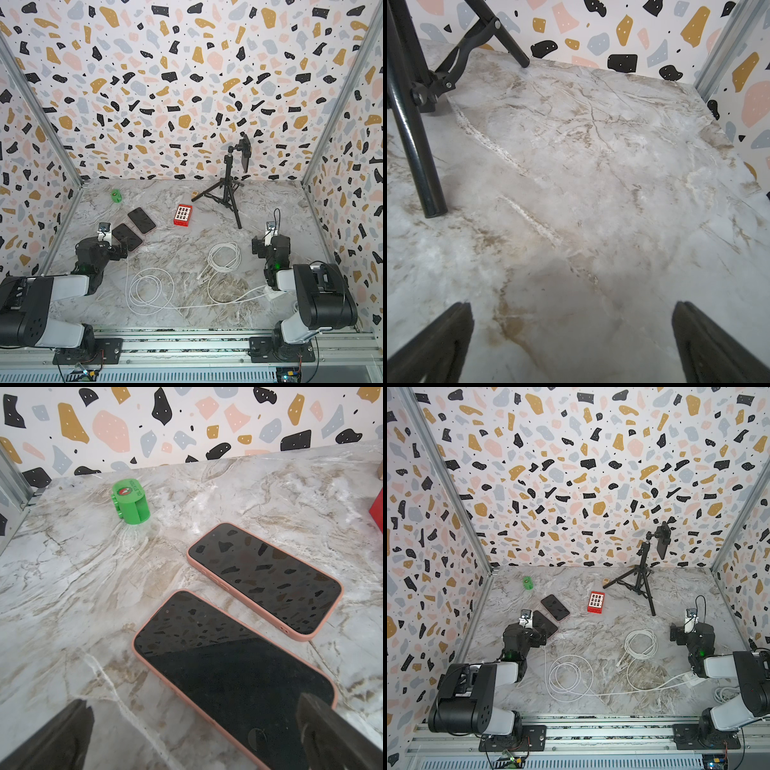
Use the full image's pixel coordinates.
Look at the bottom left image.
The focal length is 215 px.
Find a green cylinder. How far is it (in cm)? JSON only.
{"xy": [131, 501], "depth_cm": 27.4}
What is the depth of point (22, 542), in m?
0.293
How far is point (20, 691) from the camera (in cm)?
17.6
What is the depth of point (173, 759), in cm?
14.2
